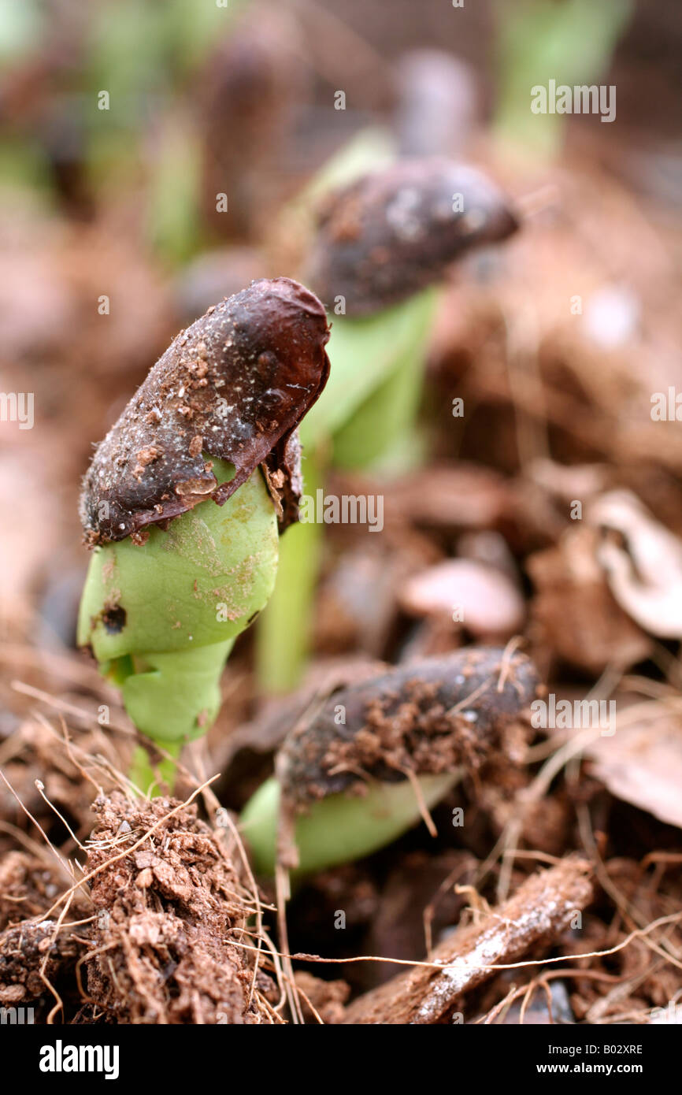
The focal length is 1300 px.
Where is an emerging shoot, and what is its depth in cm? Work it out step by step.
Position in the image: (196, 506)
Edges: (139, 782), (266, 283)
Span in pixels = √((266 − 139)² + (782 − 283)²) = 515 px
Real span ≈ 2.8 cm
Distance from the camera = focal length × real span / span in pixels = 1300 × 2.8 / 515 = 7.1 cm
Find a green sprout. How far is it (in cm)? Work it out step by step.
Position in the image: (371, 350)
Edges: (271, 688), (432, 157)
Span in pixels = √((432 − 271)² + (688 − 157)²) = 555 px
Real span ≈ 4.5 cm
Distance from the camera = focal length × real span / span in pixels = 1300 × 4.5 / 555 = 10.5 cm
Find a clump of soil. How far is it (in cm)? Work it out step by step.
Position in the image: (170, 921)
Edges: (117, 792), (205, 1022)
Span in pixels = √((205 − 117)² + (1022 − 792)²) = 246 px
Real span ≈ 1.3 cm
Distance from the camera = focal length × real span / span in pixels = 1300 × 1.3 / 246 = 6.9 cm
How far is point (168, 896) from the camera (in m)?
0.07
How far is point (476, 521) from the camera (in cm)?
12.6
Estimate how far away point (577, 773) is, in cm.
9.7
